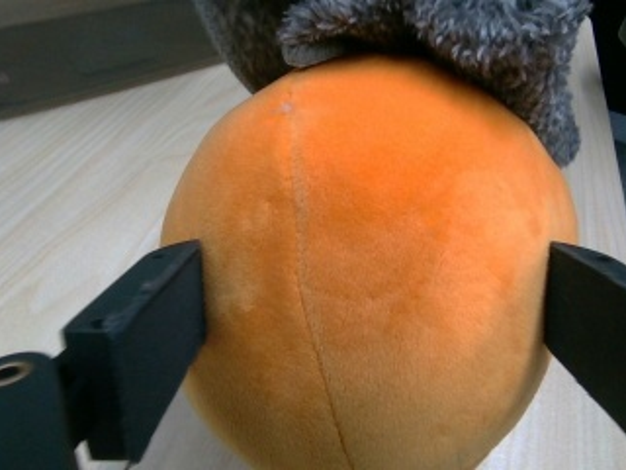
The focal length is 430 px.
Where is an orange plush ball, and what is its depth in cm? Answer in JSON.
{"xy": [372, 204], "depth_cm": 7.4}
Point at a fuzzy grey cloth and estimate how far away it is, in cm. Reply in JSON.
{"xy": [503, 42], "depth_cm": 9.4}
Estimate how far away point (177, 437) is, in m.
0.145
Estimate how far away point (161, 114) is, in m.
0.261
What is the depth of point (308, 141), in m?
0.076
